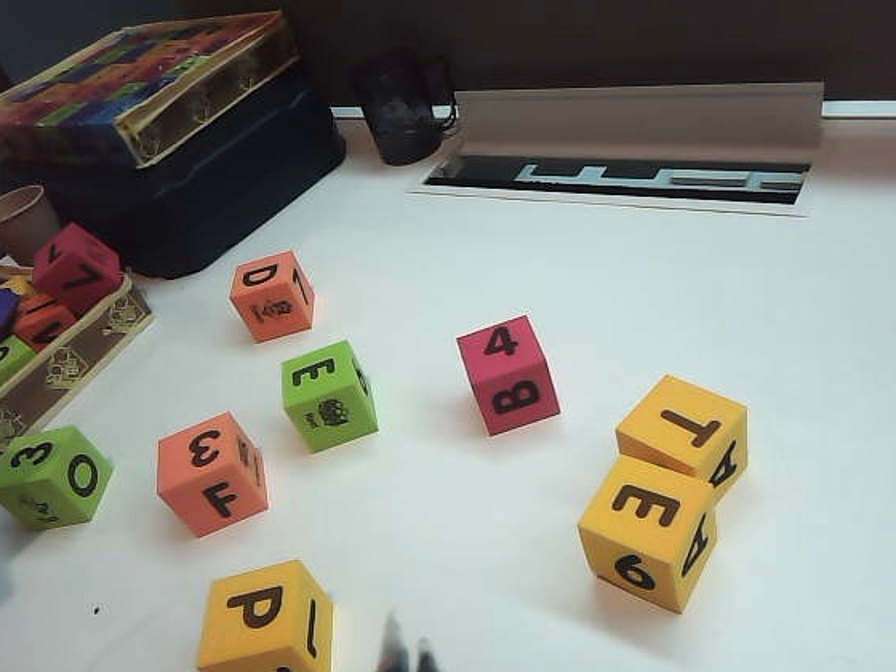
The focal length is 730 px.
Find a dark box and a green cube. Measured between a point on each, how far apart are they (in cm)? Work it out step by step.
Dark box: at (199, 192), depth ≈ 73.0 cm
Green cube: at (50, 476), depth ≈ 49.9 cm
Offset in the image plane ≈ 25.3 cm
Depth offset = 73.0 - 49.9 = 23.1 cm
Total distance = √(offset in the image plane² + depth offset²) = √(25.3² + 23.1²) = 34.3 cm
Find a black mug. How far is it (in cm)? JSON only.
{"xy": [402, 106], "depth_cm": 78.6}
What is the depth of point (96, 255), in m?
0.664
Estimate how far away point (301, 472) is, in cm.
51.0
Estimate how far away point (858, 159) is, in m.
0.607
